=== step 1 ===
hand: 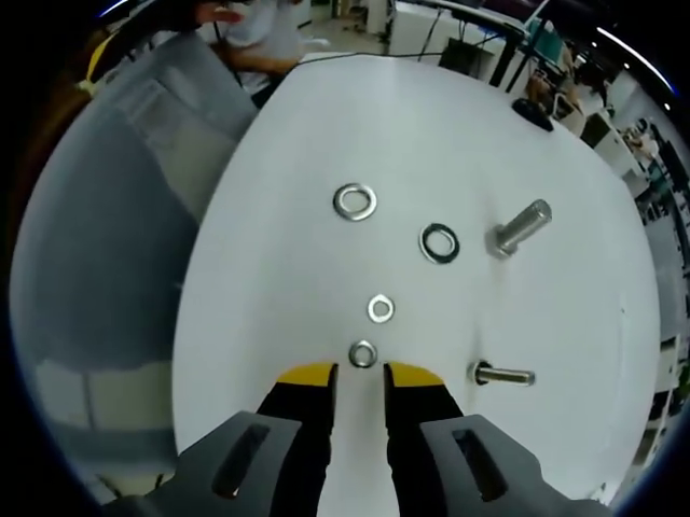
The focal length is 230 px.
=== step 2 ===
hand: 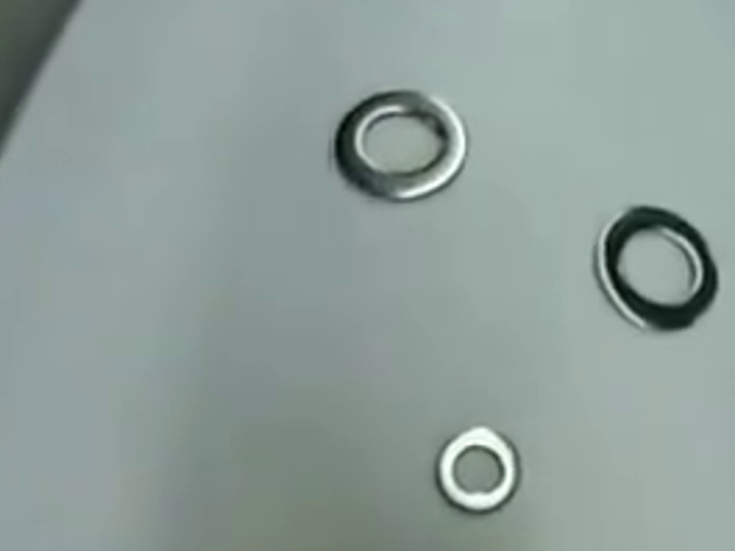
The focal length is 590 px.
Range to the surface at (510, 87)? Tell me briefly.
6.5 inches from the camera.

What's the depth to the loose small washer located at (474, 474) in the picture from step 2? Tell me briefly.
4.9 inches from the camera.

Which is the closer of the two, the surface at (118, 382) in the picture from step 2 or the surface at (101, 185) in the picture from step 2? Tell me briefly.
The surface at (118, 382) in the picture from step 2 is closest.

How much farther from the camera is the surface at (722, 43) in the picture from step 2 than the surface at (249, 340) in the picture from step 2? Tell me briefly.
It's 1.3 inches deeper.

